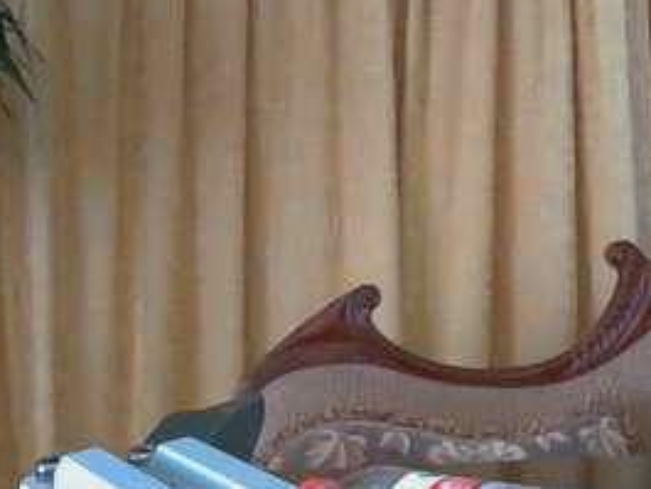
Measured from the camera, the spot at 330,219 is 2.61 m away.
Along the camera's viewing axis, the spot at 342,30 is 2.59 m out.
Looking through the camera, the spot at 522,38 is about 2.57 m away.
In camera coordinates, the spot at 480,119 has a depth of 2.56 m.
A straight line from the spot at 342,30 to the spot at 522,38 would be 0.49 m long.
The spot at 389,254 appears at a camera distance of 2.55 m.
